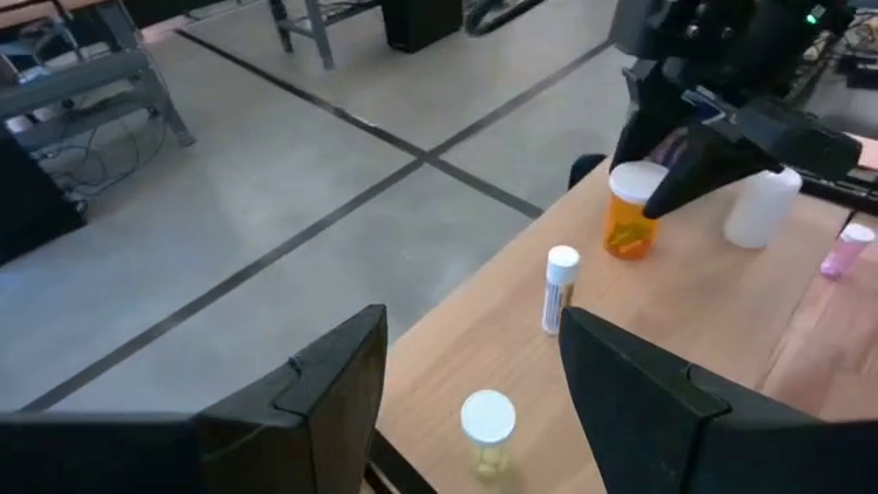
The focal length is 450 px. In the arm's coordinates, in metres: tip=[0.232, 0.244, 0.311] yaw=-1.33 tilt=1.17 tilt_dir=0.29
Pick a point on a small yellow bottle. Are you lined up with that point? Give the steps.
Small yellow bottle: at (489, 431)
Going straight down, the gripper lands: below the image
Error right in the image ≈ -0.001 m
Error up in the image ≈ 0.028 m
Image right, in the arm's axes = (cos(yaw), sin(yaw)) = (cos(-1.33), sin(-1.33)) = (0.238, -0.971)
Image up, in the arm's axes = (-sin(yaw), cos(yaw)) = (0.971, 0.238)
Move = error right × image right + error up × image up = -0.001 × (0.238, -0.971) + 0.028 × (0.971, 0.238) = (0.027, 0.008) m
New position = tip + move = (0.232, 0.244) + (0.027, 0.008) = (0.259, 0.252) m
Length of the move = √(0.027² + 0.008²) = 0.028 m
Lined up (within 0.02 m)? 0.028 ≥ 0.02, so no
